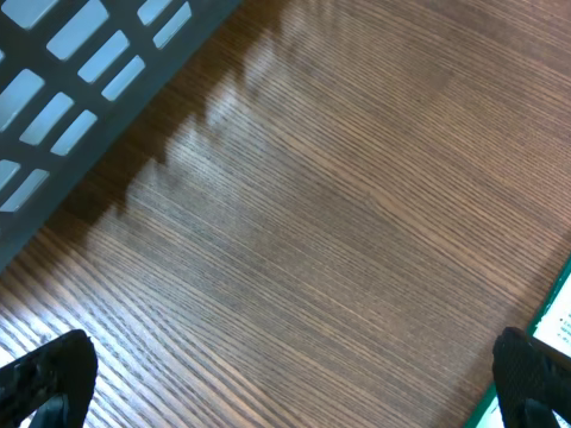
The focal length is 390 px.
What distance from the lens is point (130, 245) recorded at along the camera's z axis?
0.237 m

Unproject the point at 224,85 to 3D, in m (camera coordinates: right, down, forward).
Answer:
(-0.039, -0.082, 0.248)

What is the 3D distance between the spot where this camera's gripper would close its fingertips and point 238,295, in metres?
0.137

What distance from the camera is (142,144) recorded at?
245mm

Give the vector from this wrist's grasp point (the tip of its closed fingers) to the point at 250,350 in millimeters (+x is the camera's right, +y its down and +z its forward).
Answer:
(-22, 45, 128)

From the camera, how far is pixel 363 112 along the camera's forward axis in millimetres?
239

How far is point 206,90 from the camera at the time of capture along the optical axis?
0.813 feet

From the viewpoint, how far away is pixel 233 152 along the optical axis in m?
0.241

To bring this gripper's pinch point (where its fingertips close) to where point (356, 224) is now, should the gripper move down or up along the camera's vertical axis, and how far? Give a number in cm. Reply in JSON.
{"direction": "up", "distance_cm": 2.8}

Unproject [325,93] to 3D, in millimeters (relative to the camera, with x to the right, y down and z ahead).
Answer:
(25, -76, 242)

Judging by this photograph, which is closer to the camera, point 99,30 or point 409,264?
point 99,30

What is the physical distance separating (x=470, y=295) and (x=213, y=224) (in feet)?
0.513

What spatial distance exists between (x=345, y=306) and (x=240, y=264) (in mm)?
66

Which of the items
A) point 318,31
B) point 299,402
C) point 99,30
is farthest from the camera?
point 318,31

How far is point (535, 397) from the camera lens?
0.074 metres

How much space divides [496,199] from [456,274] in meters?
0.052

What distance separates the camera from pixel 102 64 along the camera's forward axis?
18.7 cm

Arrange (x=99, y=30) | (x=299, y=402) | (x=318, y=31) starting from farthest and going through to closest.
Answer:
(x=318, y=31), (x=299, y=402), (x=99, y=30)

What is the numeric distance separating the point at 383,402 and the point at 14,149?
0.733ft

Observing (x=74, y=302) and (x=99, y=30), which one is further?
(x=74, y=302)

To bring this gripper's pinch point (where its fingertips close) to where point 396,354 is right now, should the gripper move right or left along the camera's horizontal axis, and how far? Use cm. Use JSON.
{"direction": "right", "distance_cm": 6.1}

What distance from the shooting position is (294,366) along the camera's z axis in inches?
8.67

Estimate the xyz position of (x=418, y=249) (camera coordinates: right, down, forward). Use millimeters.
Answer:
(78, 21, 225)

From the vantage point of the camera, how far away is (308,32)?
0.249 metres

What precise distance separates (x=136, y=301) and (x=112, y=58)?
5.28 inches

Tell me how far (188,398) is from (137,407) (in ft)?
0.099
